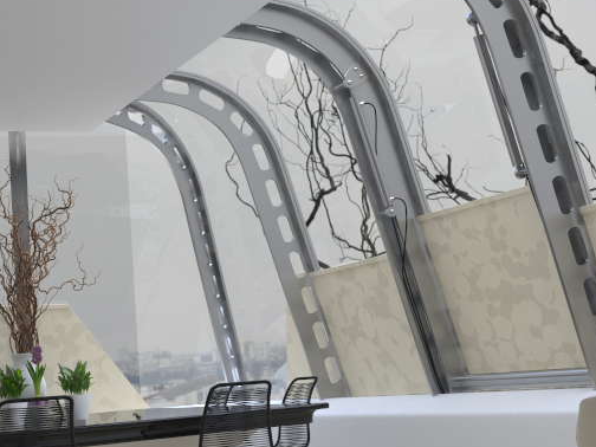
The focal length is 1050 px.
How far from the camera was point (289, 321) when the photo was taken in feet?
29.1

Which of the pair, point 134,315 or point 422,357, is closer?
point 422,357

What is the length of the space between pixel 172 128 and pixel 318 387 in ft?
8.69

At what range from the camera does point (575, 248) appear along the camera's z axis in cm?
578

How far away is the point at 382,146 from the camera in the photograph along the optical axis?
694 cm

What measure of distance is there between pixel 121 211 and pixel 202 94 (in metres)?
1.70

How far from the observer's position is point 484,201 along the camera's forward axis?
20.7ft

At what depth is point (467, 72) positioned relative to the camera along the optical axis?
6.27 metres

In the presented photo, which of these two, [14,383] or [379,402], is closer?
[14,383]

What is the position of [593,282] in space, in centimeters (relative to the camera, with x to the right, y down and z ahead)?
(167, 33, 580)

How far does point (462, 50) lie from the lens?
20.5 ft

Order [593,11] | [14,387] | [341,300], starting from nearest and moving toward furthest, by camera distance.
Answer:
[593,11], [14,387], [341,300]

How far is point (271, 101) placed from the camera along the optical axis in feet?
26.4

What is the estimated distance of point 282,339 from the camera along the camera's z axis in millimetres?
9209

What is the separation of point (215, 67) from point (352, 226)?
1.54 m

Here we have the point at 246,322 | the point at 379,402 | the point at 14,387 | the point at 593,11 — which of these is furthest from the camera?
the point at 246,322

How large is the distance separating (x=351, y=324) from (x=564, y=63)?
3.11 m

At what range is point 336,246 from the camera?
804 cm

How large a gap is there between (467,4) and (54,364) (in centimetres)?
559

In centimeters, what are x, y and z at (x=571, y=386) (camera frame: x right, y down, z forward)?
(160, 95, 599)

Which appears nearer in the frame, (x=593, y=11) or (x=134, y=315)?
(x=593, y=11)

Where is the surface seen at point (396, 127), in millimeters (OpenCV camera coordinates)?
(655, -636, 6960)

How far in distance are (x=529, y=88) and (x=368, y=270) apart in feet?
7.45
